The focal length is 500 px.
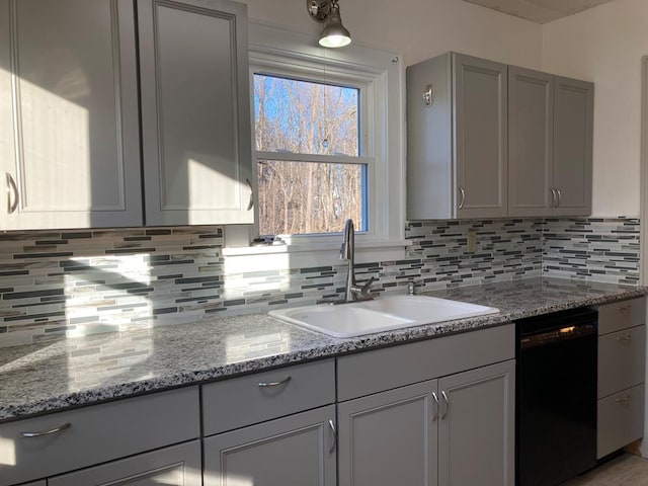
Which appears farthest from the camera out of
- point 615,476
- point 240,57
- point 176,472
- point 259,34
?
point 615,476

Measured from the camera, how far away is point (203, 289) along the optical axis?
6.91ft

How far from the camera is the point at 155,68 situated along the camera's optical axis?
163 centimetres

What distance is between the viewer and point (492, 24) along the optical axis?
3.07 m

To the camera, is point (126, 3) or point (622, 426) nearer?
point (126, 3)

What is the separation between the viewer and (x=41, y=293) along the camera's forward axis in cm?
177

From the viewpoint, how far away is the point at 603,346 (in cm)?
256

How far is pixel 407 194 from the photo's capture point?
270cm

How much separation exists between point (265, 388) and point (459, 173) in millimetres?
1477

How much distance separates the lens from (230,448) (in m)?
1.49

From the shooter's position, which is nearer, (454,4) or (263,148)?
(263,148)

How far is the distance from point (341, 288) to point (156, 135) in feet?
3.97

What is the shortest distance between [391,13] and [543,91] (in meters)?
0.96

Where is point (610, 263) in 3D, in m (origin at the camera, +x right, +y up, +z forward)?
(1.72, -0.13, 3.02)

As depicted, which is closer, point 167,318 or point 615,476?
point 167,318

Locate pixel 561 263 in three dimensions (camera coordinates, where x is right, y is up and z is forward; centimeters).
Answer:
(156, -14, 329)

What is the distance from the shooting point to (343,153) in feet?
8.53

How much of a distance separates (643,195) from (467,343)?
1630 mm

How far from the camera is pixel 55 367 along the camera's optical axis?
1.49 metres

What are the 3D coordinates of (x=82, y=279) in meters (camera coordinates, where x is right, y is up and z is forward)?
(-0.89, -0.14, 1.84)

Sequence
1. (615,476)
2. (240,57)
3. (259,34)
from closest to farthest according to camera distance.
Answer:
(240,57)
(259,34)
(615,476)

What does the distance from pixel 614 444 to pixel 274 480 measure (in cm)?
207

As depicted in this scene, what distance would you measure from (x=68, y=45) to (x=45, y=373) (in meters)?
0.96
